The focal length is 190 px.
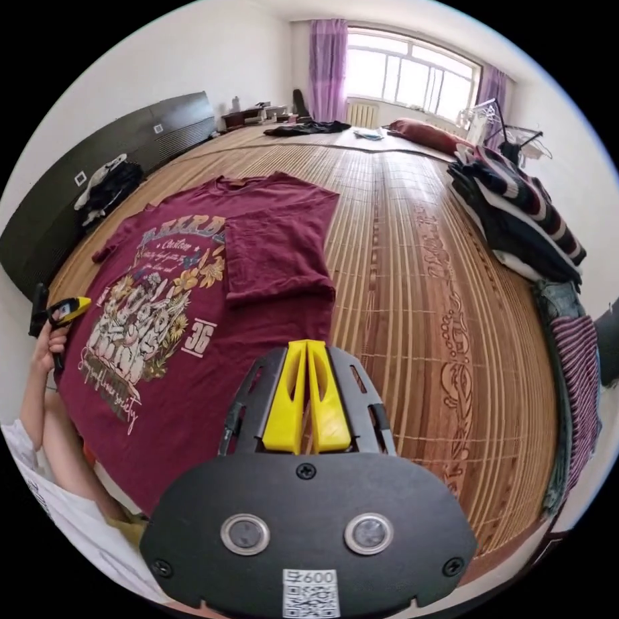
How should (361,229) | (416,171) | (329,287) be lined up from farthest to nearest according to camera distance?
1. (416,171)
2. (361,229)
3. (329,287)

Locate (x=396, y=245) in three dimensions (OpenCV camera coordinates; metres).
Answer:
(0.164, -0.123, 0.327)

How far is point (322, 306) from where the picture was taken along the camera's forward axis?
27.8 cm

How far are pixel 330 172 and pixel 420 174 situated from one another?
32.0cm

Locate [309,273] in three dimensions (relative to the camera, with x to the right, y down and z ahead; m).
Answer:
(0.000, -0.057, 0.295)

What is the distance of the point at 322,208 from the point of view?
1.352 feet

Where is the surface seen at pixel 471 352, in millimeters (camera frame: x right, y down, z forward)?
(208, 51, 183)

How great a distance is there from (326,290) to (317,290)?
1.4 cm

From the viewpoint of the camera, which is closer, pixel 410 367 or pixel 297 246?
pixel 410 367

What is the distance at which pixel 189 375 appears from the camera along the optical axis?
8.80 inches

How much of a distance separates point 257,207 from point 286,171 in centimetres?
25.7

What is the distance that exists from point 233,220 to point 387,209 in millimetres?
368

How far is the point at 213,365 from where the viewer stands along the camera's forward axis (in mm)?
232

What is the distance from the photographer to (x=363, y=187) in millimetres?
482

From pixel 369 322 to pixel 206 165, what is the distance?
1053mm

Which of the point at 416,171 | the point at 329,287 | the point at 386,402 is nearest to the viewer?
the point at 386,402

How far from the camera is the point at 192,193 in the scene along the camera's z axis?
531mm

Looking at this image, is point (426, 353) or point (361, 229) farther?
point (361, 229)

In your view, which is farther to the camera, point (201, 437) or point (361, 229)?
point (361, 229)

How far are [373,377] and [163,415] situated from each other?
302 millimetres

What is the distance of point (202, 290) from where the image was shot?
30.3 centimetres

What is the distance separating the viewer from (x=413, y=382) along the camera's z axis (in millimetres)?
184

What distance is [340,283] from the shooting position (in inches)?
11.96
